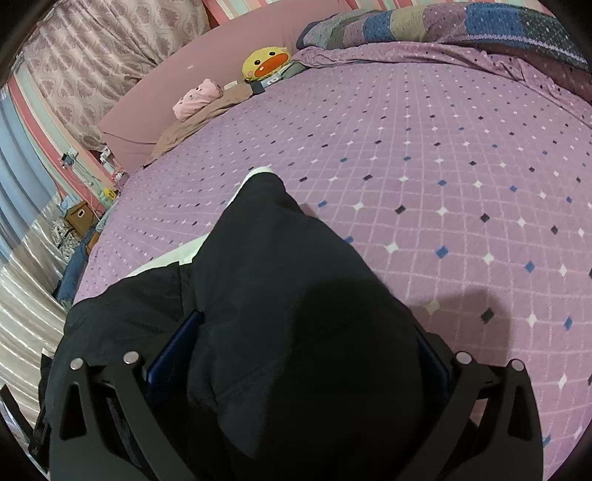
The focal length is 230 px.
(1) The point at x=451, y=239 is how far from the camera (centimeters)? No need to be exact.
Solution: Somewhere near 13 cm.
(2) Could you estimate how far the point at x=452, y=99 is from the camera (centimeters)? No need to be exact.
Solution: I'd estimate 24 cm.
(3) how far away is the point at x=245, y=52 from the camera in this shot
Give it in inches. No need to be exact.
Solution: It's about 40 in away.
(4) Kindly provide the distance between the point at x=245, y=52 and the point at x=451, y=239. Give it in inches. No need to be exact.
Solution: About 60 in, straight-line.
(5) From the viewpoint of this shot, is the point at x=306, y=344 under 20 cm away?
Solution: yes
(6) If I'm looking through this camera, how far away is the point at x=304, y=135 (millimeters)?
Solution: I'd say 324 mm.
